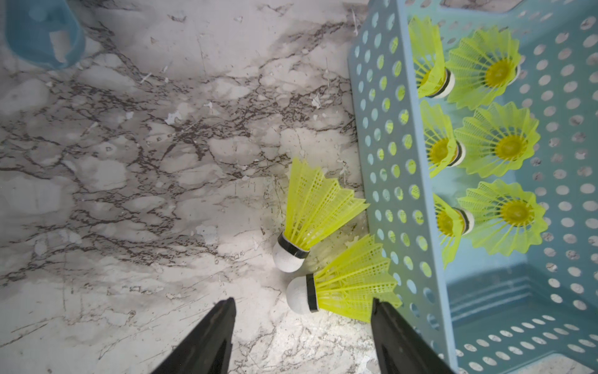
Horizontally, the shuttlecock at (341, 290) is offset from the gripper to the right.
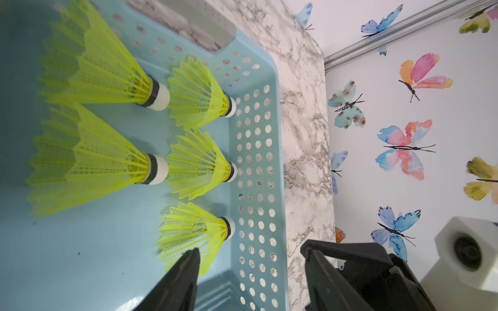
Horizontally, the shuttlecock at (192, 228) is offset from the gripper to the left.
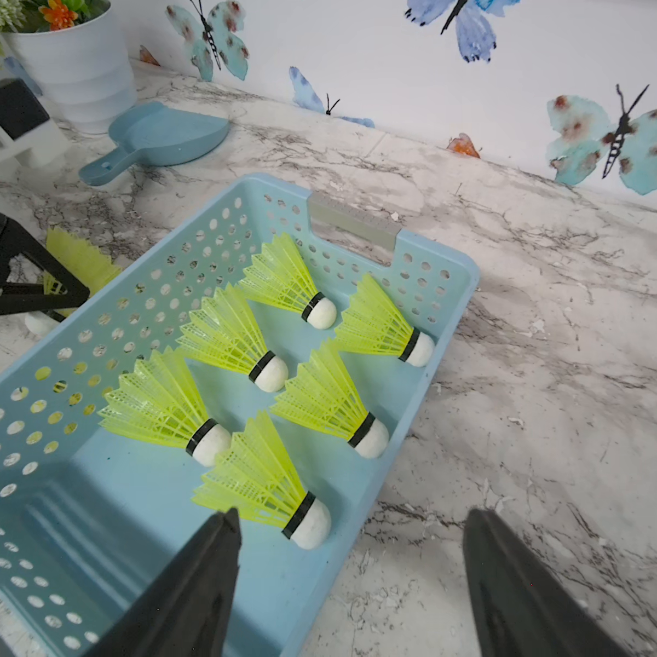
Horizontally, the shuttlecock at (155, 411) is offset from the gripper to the left.
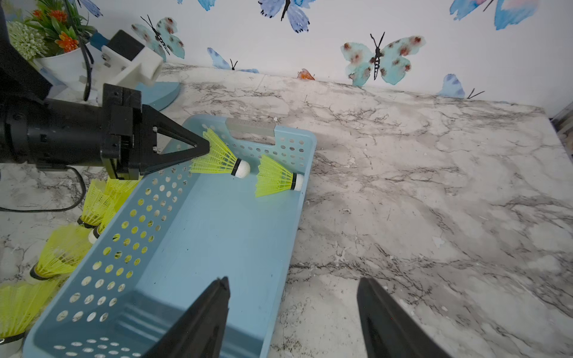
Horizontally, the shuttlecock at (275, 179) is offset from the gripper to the left.
